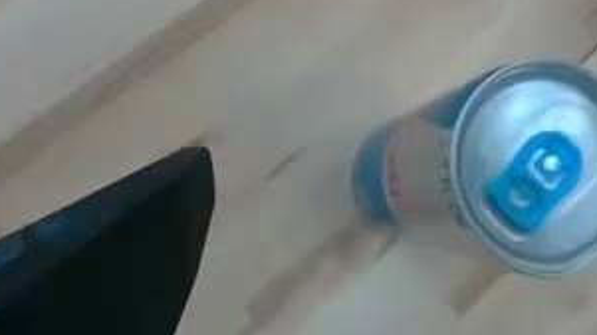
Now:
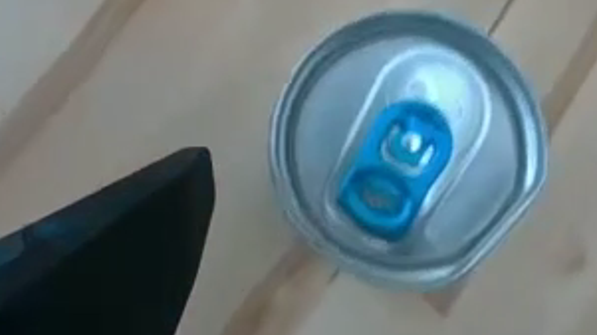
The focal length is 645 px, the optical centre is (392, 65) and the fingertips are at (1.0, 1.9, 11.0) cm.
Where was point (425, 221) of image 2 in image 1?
[548, 224]
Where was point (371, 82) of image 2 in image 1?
[531, 110]
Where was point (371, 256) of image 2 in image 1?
[500, 241]
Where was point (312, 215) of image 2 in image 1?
[463, 198]
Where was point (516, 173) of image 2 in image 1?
out of view
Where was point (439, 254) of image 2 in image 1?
[550, 253]
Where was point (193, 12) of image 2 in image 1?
[313, 1]
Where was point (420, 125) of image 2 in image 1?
[560, 152]
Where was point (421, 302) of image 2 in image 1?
[445, 298]
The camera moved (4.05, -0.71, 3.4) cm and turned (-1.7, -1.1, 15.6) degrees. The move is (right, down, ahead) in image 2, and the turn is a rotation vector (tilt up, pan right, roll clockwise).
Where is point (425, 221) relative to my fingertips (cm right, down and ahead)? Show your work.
Match in image 1: (548, 224)
Lens distortion: small
Without the rotation = (548, 224) rotated by (1.7, 1.1, -15.6) degrees = (595, 156)
Shift in x = 595 − 425 = 170 px
Pixels from centre = 595 − 392 = 203 px
Depth = (focal length × move right − pixels from centre × move ahead) ÷ shift = (645 × 4.05 − 203 × 3.4) ÷ 170 = (2612.25 − 690.2) ÷ 170 = 1922.05 ÷ 170 = 11.3 cm
Right of the camera = (x − centre x) × depth ÷ focal length = (425 − 392) × 11.3 ÷ 645 = 0.6 cm
Down from the camera = (y − centre y) × depth ÷ focal length = (221 − 65) × 11.3 ÷ 645 = 2.7 cm
From the fingertips = (right, down, depth) − fingertips = (0.6, 2.7, 11.3) − (1.0, 1.9, 11.0) = (-0.4, 0.8, 0.3) cm
Would the fingertips close on that exact spot? yes
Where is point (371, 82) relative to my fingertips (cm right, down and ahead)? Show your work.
Match in image 1: (531, 110)
Lens distortion: small
Without the rotation = (531, 110) rotated by (1.7, 1.1, -15.6) degrees = (548, 50)
Shift in x = 548 − 371 = 177 px
Pixels from centre = 548 − 392 = 156 px
Depth = (focal length × move right − pixels from centre × move ahead) ÷ shift = (645 × 4.05 − 156 × 3.4) ÷ 177 = (2612.25 − 530.4) ÷ 177 = 2081.85 ÷ 177 = 11.8 cm
Right of the camera = (x − centre x) × depth ÷ focal length = (371 − 392) × 11.8 ÷ 645 = -0.4 cm
Down from the camera = (y − centre y) × depth ÷ focal length = (82 − 65) × 11.8 ÷ 645 = 0.3 cm
From the fingertips = (right, down, depth) − fingertips = (-0.4, 0.3, 11.8) − (1.0, 1.9, 11.0) = (-1.4, -1.6, 0.8) cm
Would the fingertips close on that exact spot? maybe
